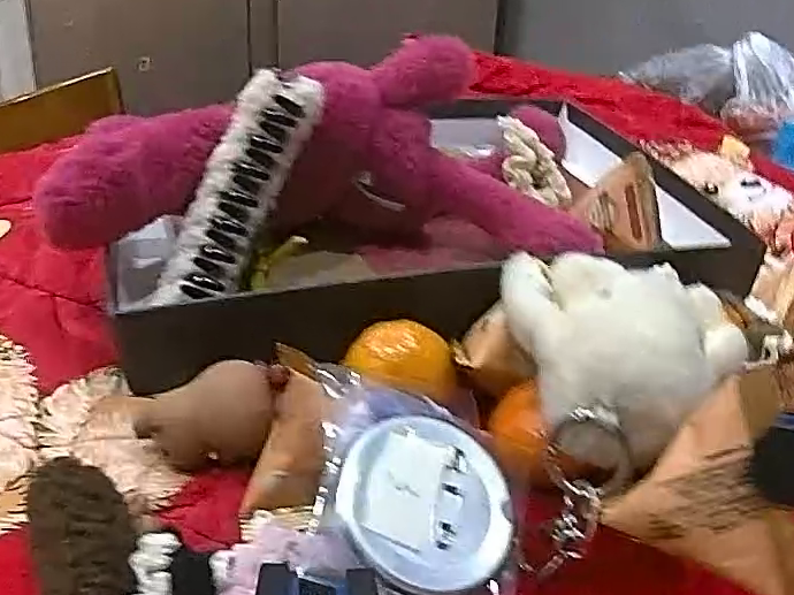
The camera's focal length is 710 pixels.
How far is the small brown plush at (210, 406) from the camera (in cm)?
23.7
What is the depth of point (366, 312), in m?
0.265
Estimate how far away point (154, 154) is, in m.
0.271
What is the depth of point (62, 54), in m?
1.093
